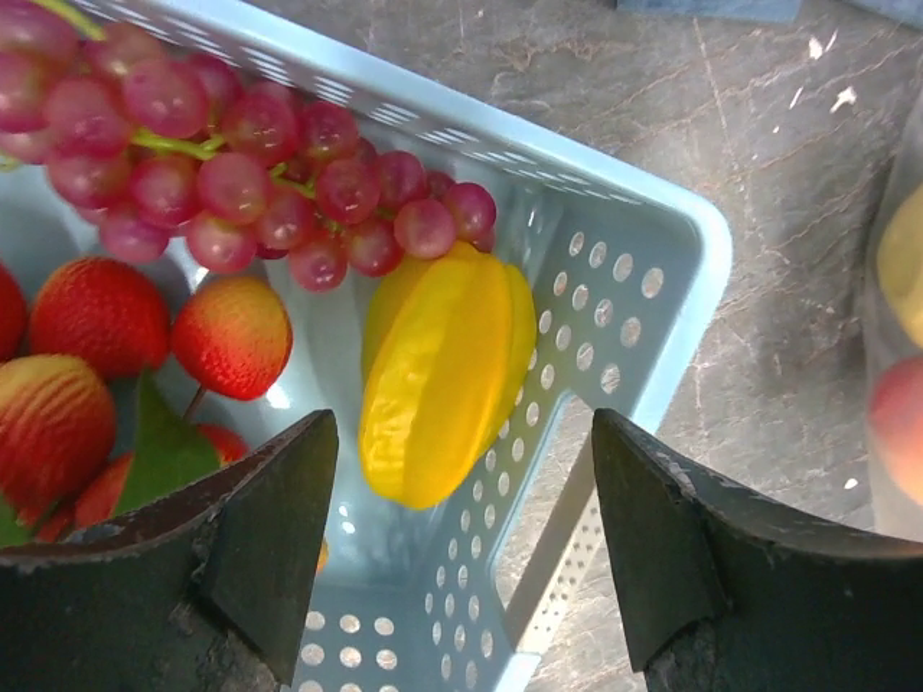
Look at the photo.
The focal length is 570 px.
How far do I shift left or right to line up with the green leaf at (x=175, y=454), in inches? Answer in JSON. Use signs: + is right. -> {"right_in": -3.0}
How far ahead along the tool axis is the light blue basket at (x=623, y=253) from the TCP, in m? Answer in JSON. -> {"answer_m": 0.046}
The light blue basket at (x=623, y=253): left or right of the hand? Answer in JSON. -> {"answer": "right"}
